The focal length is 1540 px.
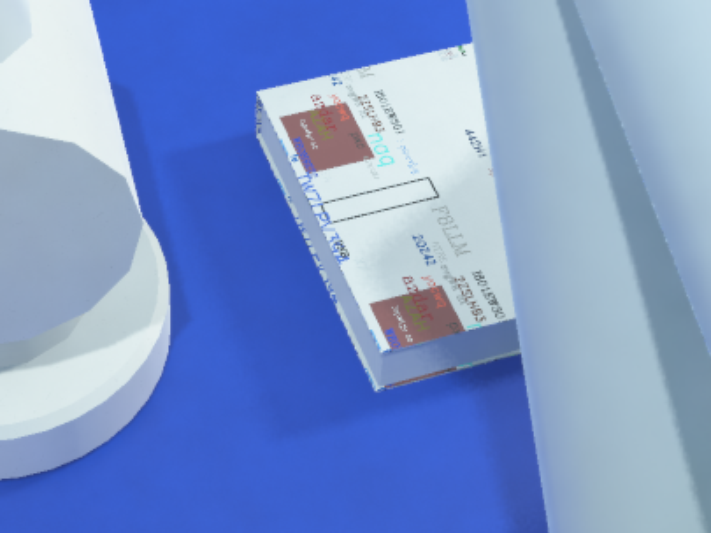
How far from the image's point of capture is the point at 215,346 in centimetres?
63.1

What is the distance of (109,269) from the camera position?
519mm

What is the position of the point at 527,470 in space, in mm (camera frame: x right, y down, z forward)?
(66, 79, 605)

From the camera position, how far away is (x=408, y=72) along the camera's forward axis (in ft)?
2.301

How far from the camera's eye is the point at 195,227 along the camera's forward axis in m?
0.671

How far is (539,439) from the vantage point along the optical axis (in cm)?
35.0

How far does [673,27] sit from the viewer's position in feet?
0.764

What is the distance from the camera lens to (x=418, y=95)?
69.3 centimetres

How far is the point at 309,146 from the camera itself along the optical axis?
2.193 ft

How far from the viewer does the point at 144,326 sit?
59.1 cm
